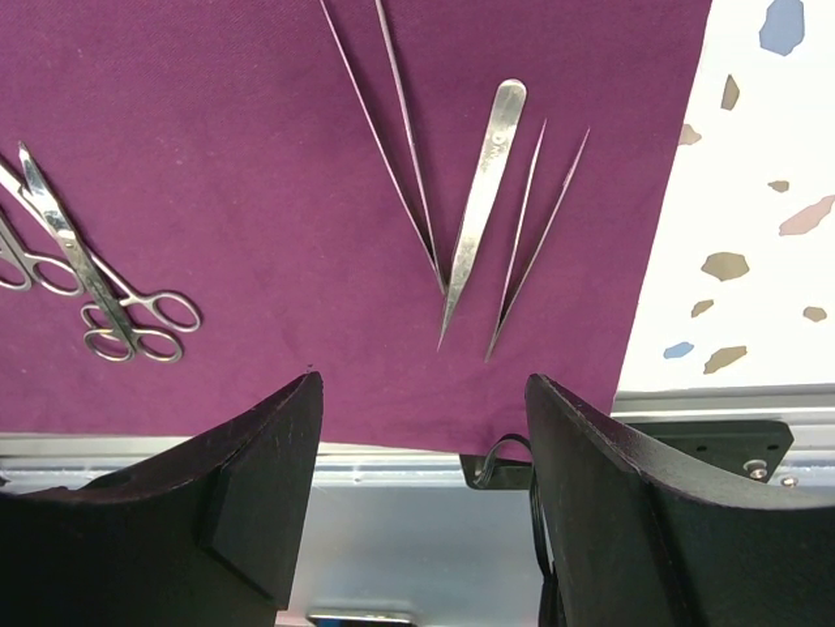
lens-to-scissors at column 39, row 199 distance: 0.221 metres
end effector tip to the cloth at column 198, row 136 distance: 0.134 metres
axial distance tip to the thin silver instrument at column 512, row 94: 0.091 metres
